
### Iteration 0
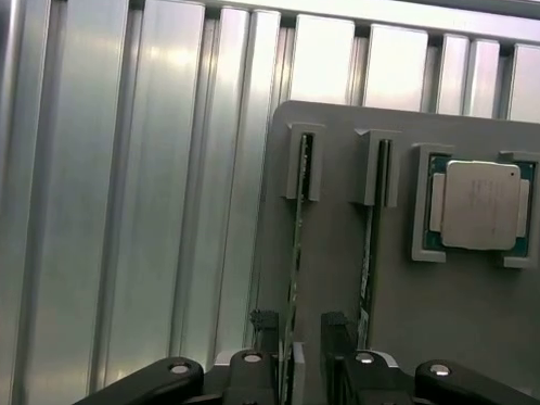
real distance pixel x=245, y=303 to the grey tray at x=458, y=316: 0.112 m.

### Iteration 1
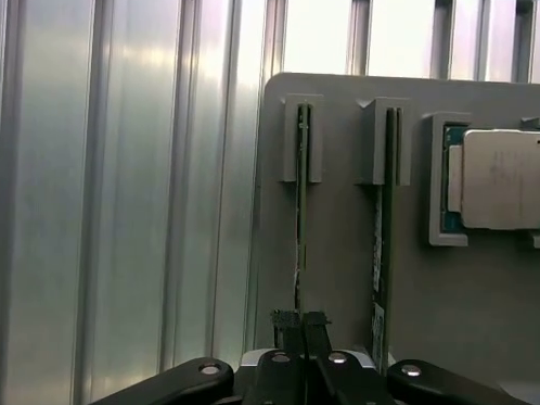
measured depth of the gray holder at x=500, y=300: 0.196 m.
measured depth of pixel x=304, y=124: 0.169 m.

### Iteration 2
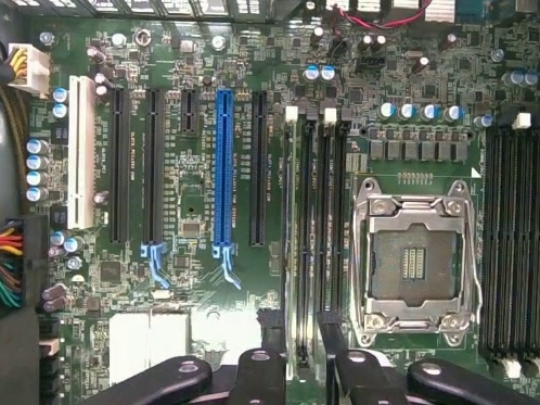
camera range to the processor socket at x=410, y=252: 0.261 m.
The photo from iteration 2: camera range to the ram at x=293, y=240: 0.260 m.
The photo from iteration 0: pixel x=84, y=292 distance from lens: 0.227 m.

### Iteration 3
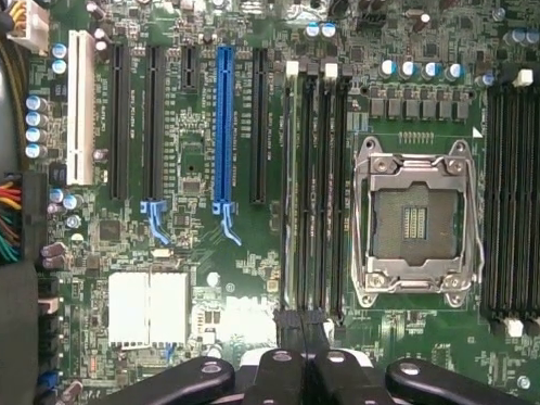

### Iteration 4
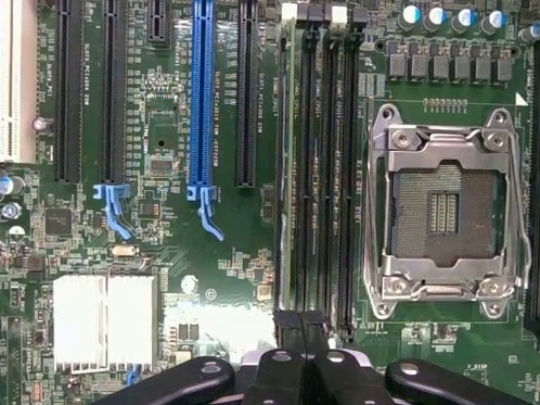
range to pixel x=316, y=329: 0.137 m.
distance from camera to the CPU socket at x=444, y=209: 0.205 m.
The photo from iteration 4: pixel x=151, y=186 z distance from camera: 0.204 m.
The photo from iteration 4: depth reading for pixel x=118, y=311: 0.198 m.
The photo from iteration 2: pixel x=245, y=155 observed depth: 0.259 m.
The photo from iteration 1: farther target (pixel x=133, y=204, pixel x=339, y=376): Pixel x=133, y=204.
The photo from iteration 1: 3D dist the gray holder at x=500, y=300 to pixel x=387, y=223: 0.073 m.
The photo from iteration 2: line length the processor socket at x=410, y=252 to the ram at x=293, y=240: 0.073 m.
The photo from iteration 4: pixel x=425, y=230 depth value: 0.205 m.
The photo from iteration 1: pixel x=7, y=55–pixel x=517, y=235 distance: 0.252 m.
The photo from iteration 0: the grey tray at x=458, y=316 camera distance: 0.222 m.
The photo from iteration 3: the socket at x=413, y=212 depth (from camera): 0.259 m.
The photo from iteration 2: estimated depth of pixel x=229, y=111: 0.248 m.
